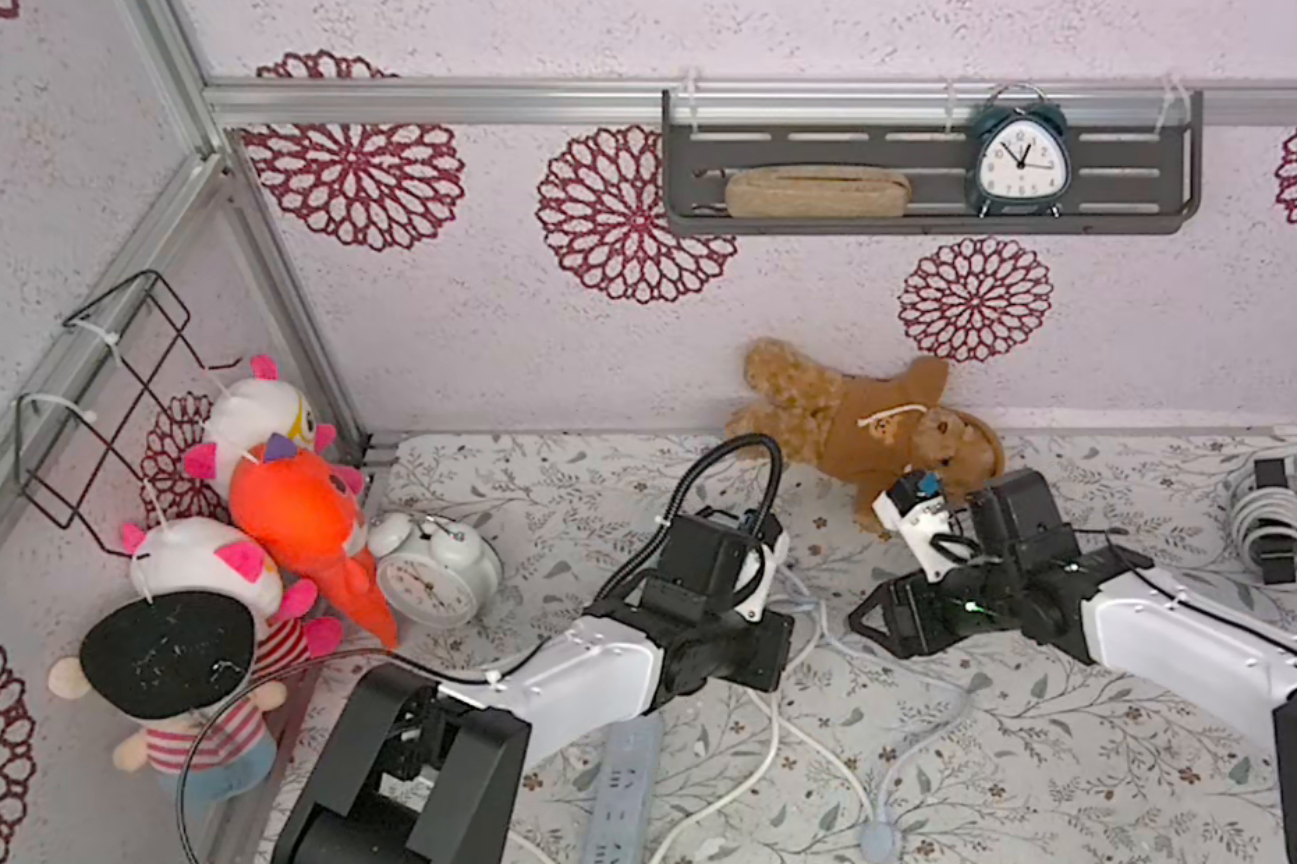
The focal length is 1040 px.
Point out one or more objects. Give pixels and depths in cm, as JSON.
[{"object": "white round alarm clock", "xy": [436, 574], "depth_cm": 98.9}, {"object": "black-haired doll plush", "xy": [179, 664], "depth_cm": 77.8}, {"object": "orange fox plush", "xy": [276, 491], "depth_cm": 88.2}, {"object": "white owl plush", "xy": [263, 406], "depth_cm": 97.0}, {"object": "pink striped pig plush", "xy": [191, 552], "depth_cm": 84.7}, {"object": "black wire basket", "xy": [119, 365], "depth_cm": 80.2}]
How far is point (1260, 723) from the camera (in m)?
0.57
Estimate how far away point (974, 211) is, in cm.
93.2
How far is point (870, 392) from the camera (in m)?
1.16
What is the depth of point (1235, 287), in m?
1.14
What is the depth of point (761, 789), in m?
0.95
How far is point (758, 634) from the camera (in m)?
0.87
